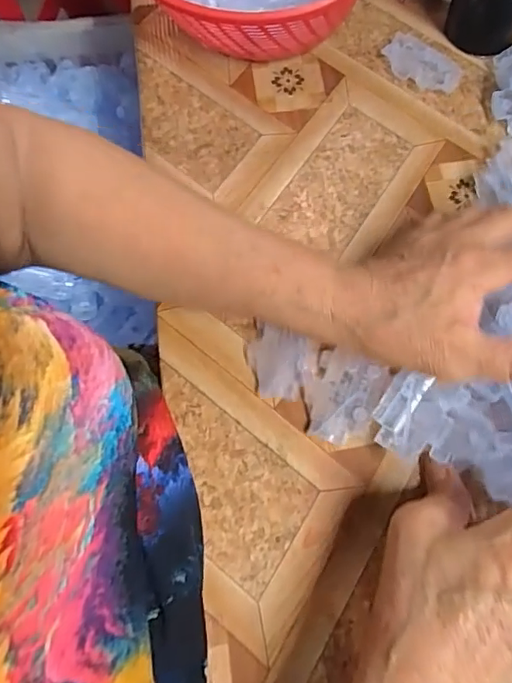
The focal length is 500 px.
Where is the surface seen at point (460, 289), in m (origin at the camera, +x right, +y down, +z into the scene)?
(0.109, -0.028, 0.249)

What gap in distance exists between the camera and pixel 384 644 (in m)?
0.24

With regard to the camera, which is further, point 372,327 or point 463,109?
point 463,109

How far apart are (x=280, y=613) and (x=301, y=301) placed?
0.572ft

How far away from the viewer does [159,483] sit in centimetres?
29.7

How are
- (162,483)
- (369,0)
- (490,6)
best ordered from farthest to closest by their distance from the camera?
(369,0) > (490,6) > (162,483)

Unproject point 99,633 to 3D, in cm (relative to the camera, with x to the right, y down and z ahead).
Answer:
(-5.0, 9.7, 21.1)

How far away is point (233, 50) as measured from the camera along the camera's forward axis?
14.73 inches

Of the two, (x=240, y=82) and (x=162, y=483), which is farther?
(x=240, y=82)

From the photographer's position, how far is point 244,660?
1.020 ft

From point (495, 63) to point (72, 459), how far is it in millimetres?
410

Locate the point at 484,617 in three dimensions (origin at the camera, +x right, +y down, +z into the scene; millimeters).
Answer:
(102, 117, 228)

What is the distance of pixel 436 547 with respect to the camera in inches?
9.75

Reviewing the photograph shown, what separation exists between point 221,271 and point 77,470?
0.385ft

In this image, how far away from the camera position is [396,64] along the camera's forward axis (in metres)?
0.38

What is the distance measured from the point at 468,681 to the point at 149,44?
18.84 inches

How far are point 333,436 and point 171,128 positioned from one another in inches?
10.53

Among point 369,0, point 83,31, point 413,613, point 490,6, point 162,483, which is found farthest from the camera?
point 83,31

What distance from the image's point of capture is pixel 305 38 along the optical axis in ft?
1.18

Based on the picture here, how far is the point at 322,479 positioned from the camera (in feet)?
1.07

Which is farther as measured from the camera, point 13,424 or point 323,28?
point 323,28

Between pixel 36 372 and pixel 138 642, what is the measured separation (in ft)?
0.36

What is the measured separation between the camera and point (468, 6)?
1.131ft
